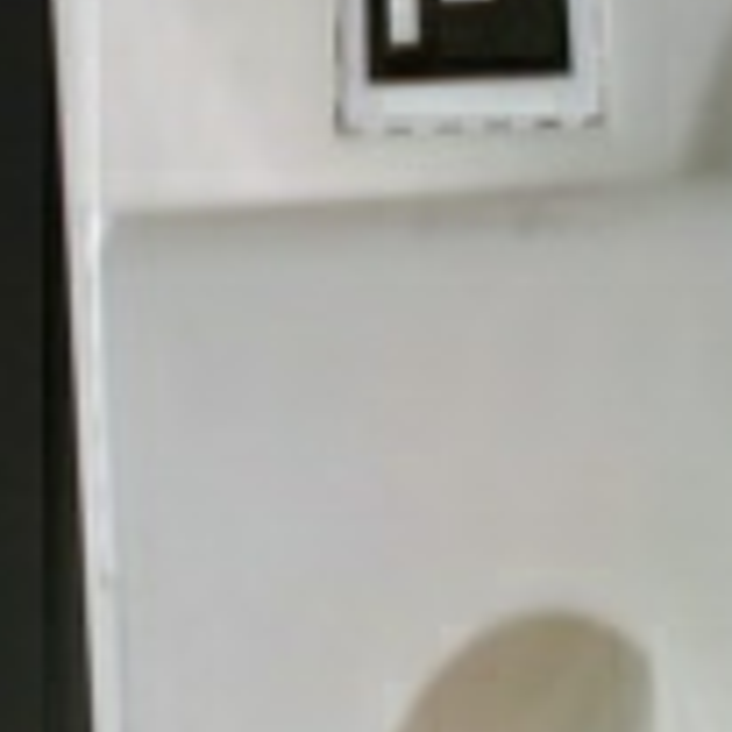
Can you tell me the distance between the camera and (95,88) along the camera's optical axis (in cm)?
11.4

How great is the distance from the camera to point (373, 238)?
0.070 metres

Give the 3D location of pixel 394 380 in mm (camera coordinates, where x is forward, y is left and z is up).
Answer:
(71, -2, 0)

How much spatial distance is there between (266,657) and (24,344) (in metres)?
0.073

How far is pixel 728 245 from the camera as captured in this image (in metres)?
0.071

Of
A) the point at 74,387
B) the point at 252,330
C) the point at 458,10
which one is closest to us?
the point at 252,330

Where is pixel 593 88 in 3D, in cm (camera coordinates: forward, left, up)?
(10.9, -2.2, 1.5)

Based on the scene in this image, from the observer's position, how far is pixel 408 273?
70 millimetres

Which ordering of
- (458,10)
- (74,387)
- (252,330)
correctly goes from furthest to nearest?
1. (74,387)
2. (458,10)
3. (252,330)

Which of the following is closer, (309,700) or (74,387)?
(309,700)

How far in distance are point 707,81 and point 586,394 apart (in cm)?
4.6

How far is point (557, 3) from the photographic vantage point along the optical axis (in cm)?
10.8

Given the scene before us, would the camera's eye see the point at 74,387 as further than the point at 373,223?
Yes

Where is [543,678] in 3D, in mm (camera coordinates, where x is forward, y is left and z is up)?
(99, -16, -15)

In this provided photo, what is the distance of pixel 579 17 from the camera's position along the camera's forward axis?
108 mm

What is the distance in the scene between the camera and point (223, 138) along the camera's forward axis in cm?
11.2

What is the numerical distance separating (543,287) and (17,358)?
0.086 metres

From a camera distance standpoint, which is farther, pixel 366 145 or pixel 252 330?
pixel 366 145

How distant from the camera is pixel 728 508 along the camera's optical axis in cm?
7.4

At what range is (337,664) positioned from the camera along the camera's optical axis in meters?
0.075
